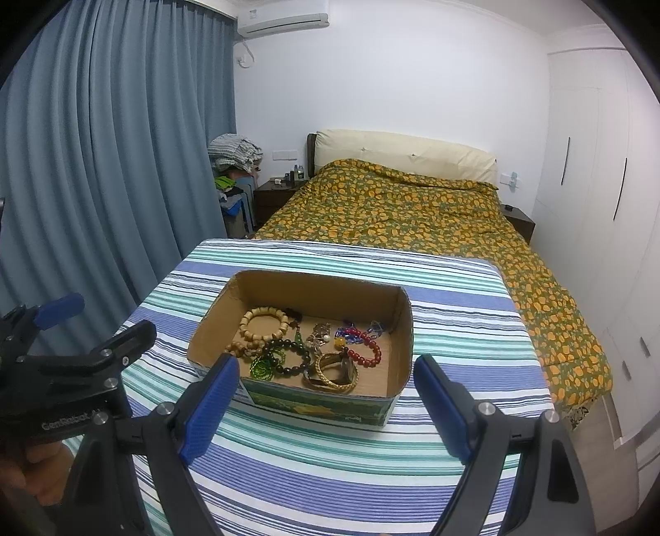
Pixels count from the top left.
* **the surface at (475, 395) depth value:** 0.31 m.
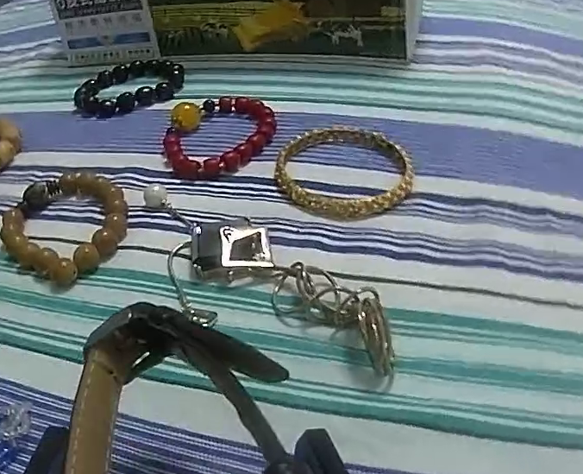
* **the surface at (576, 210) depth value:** 0.23 m.
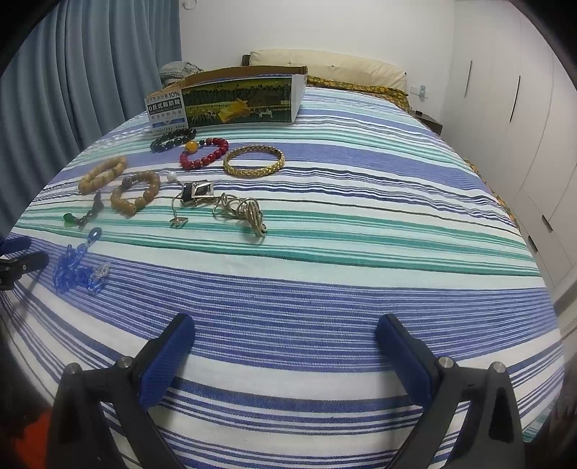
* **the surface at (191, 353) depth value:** 0.10 m.
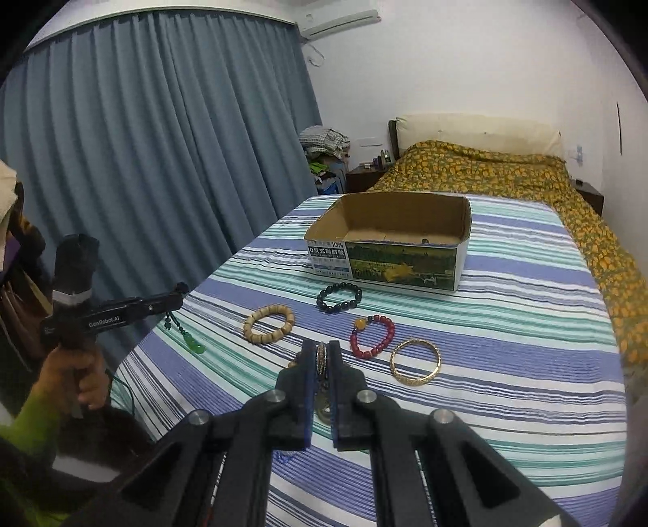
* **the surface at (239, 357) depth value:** 0.36 m.
